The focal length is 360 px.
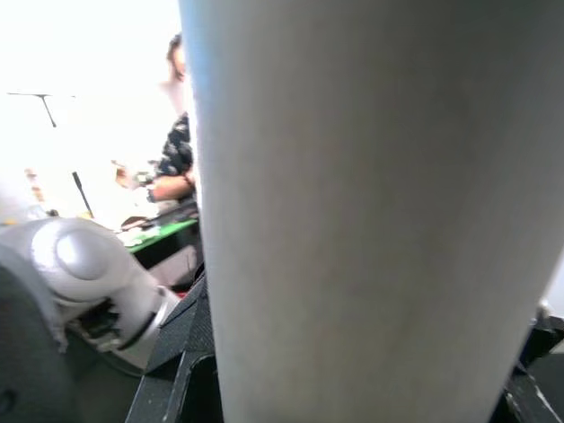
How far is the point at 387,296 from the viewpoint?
1.80 inches

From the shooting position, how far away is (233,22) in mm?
40

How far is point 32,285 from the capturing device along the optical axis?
0.21 meters

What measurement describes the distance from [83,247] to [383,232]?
0.27m

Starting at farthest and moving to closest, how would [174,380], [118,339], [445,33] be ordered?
[118,339], [174,380], [445,33]

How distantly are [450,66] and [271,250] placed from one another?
0.097 feet

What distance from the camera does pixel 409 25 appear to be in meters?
0.04

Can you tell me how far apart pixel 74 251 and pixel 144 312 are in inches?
2.98

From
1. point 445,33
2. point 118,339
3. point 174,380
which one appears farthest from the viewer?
point 118,339

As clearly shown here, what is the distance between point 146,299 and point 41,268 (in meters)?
0.09

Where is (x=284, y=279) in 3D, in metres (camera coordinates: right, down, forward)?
(0.000, 0.009, 0.049)

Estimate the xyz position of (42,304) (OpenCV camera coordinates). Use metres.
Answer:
(-0.142, 0.055, 0.215)

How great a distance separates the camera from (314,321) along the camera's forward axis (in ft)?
0.17

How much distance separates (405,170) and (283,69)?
18 millimetres

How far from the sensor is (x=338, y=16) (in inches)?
1.45

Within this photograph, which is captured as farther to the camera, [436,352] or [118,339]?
[118,339]

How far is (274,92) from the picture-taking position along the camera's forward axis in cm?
4.1

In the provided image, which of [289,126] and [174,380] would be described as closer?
[289,126]

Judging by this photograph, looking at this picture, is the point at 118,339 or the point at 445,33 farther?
the point at 118,339

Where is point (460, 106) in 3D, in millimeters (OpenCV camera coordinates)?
(18, -11, 38)

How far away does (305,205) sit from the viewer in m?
0.04

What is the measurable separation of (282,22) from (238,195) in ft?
0.07

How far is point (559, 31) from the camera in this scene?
36 millimetres
